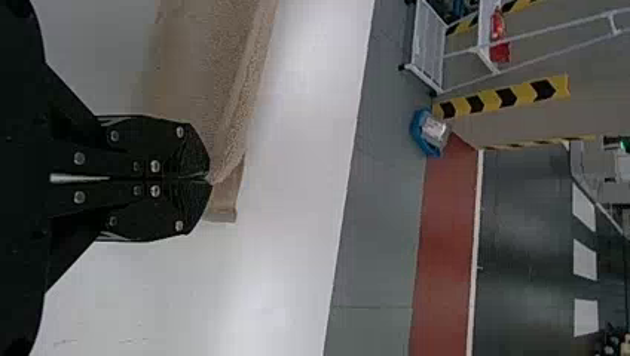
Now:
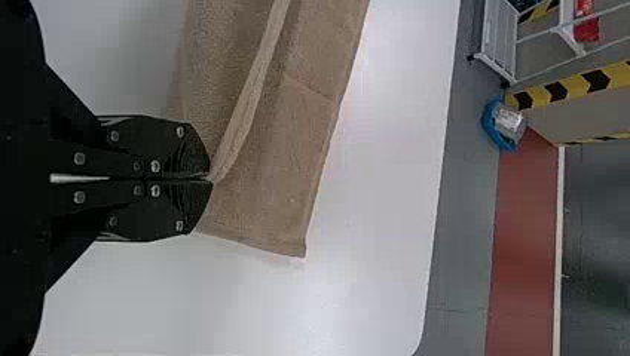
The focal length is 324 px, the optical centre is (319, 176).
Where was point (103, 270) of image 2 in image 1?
out of view
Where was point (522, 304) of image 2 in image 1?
[442, 297]
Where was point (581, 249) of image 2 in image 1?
[494, 242]
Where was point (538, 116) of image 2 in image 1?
[460, 124]
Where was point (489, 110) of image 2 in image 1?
[417, 118]
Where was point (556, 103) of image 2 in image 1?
[475, 114]
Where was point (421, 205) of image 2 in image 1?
[316, 273]
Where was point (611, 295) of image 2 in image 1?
[515, 279]
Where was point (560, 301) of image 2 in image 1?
[475, 290]
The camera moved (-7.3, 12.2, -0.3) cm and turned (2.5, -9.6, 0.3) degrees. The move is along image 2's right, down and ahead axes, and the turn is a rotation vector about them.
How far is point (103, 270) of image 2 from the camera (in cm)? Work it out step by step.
Same point in image 1: out of view, so can't triangulate
Depth by eye ~ 26.2 cm
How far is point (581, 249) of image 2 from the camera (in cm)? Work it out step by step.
Same point in image 1: (494, 242)
Lens distortion: small
With the camera's turn undone = (494, 242) rotated by (-2.5, 9.6, -0.3) degrees = (575, 264)
Disparity in y = 264 - 249 = 15 px
Pixels from centre = 264 - 176 = 88 px
Depth = (focal length * move down - pixels from centre * move ahead) / disparity = (324 * 12.2 - 88 * (-0.3)) / 15 = (3952.8 - (-26.4)) / 15 = 3979.2 / 15 = 265.3 cm
